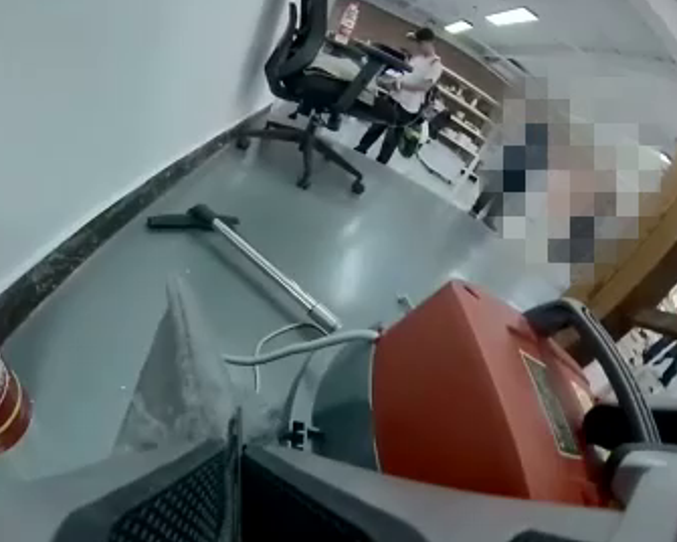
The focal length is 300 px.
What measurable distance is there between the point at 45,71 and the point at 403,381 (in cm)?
52.2

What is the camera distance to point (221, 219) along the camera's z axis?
80.4 centimetres

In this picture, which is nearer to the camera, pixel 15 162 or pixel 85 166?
pixel 15 162

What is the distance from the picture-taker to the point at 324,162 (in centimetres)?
180.6

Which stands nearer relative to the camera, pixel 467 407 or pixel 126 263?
pixel 467 407

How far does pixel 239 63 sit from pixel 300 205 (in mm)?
614

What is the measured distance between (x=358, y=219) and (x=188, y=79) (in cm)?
90.6

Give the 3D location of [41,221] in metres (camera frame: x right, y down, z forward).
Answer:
(-0.467, -0.097, 0.335)

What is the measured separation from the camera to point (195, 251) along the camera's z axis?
0.690 m

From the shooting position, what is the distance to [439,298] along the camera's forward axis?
0.580 feet

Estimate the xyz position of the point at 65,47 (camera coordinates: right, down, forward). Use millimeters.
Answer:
(-335, -330, 255)

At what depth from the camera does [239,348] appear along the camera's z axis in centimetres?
56.4

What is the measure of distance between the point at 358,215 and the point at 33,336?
1.311 m

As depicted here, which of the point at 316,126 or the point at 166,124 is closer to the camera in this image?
the point at 166,124

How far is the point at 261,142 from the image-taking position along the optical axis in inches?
63.04

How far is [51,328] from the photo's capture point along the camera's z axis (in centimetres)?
35.5

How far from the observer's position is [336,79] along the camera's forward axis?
117.0 cm

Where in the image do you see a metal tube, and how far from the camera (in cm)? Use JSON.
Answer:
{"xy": [259, 263], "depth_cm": 70.5}
